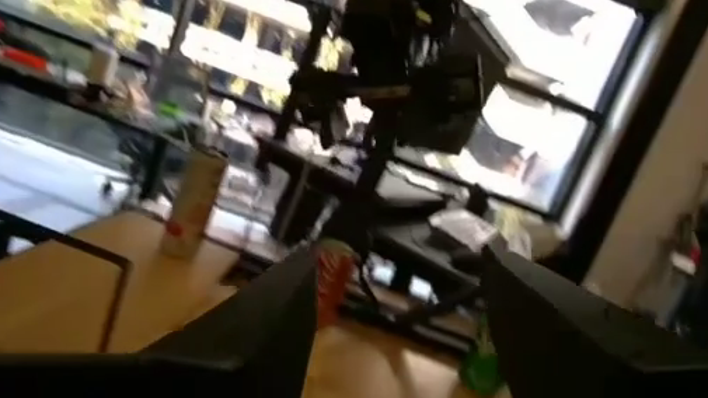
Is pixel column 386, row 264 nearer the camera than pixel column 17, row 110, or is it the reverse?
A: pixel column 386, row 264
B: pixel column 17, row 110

A

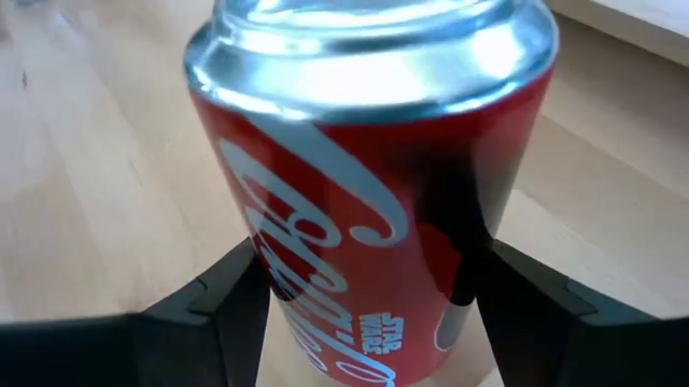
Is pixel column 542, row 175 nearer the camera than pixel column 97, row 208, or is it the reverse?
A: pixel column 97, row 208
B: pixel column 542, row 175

B

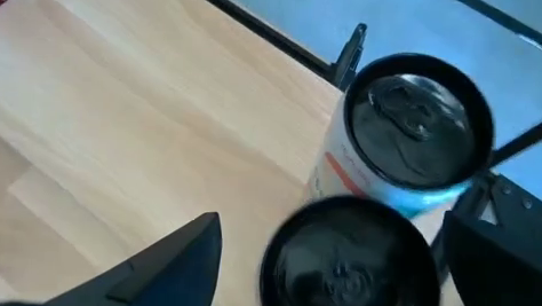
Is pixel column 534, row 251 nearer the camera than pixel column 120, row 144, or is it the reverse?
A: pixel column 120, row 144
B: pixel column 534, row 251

B

